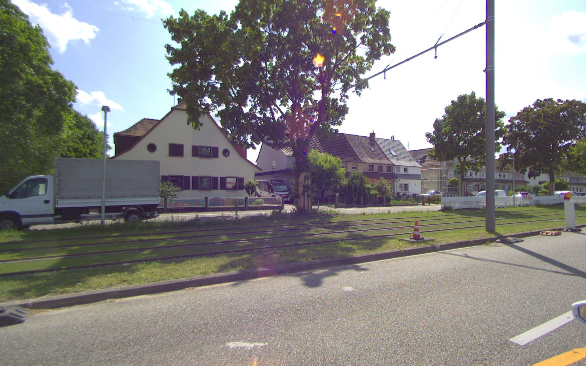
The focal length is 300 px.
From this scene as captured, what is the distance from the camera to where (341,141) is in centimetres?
4592

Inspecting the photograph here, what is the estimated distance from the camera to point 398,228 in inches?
469

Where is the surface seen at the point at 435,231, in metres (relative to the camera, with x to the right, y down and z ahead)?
(4.91, 1.57, 10.53)

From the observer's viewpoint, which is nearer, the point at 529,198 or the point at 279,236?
the point at 279,236

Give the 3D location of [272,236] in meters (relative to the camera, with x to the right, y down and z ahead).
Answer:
(-0.75, 1.59, 9.67)

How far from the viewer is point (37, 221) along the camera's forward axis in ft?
37.6

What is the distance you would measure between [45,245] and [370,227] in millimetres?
10556

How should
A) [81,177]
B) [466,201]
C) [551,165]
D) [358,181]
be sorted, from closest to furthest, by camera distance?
[81,177]
[466,201]
[358,181]
[551,165]

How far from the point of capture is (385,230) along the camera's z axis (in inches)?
437

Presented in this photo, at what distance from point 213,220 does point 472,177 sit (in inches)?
2310

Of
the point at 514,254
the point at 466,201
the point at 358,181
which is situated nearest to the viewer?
the point at 514,254

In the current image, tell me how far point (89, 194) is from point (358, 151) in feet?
127

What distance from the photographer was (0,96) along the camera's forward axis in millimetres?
10989

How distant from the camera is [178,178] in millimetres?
31324

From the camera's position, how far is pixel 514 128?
38.1 metres

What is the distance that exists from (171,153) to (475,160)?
27491 millimetres

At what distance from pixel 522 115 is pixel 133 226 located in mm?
41260

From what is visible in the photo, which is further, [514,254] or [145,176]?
[145,176]

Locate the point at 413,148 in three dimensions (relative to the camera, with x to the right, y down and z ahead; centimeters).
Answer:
(2427, -721, 6150)

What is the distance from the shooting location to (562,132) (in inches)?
1289

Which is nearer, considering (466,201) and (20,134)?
(20,134)

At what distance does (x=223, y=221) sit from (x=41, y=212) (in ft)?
22.2

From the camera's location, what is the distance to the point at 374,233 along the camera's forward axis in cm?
1027
